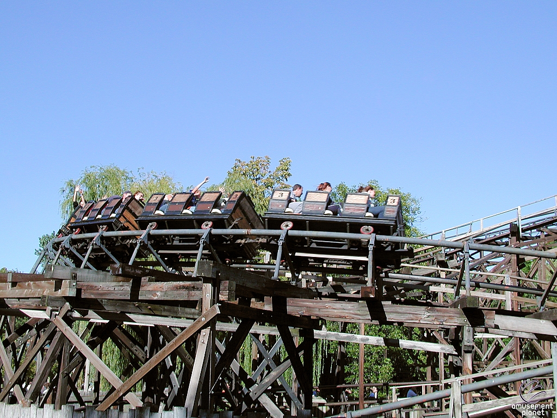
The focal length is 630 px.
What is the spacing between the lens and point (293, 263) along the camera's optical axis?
1188cm

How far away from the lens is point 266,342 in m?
17.3

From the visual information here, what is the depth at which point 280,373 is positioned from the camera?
9914 millimetres

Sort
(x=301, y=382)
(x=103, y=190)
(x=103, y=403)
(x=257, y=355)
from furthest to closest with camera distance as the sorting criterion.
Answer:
1. (x=103, y=190)
2. (x=257, y=355)
3. (x=301, y=382)
4. (x=103, y=403)

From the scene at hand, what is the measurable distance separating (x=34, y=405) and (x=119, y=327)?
365cm

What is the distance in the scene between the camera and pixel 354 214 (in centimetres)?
1088

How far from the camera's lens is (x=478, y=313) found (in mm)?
8234

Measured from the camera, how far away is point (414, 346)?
36.7 ft

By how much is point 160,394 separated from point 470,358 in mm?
5806

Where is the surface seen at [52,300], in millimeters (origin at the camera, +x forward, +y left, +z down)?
(9109, 3246, 1308)

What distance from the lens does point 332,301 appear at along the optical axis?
883 centimetres

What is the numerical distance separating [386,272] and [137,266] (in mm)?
6043

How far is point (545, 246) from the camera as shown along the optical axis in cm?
1998

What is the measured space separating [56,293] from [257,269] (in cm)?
538

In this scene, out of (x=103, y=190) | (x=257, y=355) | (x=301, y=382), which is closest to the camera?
(x=301, y=382)

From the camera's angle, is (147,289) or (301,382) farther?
(301,382)

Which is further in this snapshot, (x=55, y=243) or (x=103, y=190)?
(x=103, y=190)

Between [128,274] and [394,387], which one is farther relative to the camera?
[394,387]

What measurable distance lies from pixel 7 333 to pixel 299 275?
674 cm

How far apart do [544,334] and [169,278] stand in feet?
16.3

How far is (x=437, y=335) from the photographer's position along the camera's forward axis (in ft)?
54.2

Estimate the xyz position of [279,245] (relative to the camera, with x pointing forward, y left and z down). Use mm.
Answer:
(9984, -21, 569)

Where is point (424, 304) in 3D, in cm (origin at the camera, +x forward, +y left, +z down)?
(1378, -316, 207)
